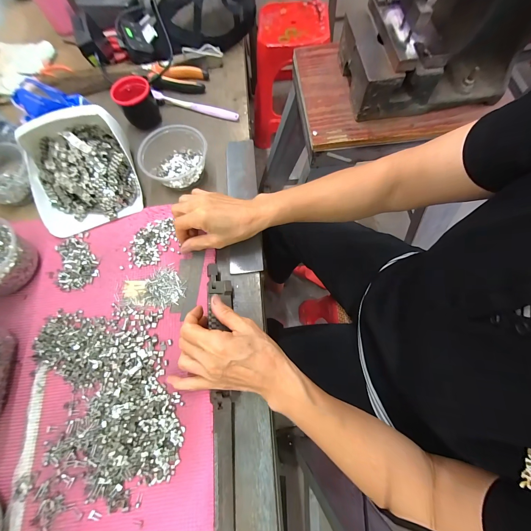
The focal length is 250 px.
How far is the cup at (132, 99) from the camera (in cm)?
45.3
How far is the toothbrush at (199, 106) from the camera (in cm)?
47.3
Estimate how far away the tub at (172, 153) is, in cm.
40.6
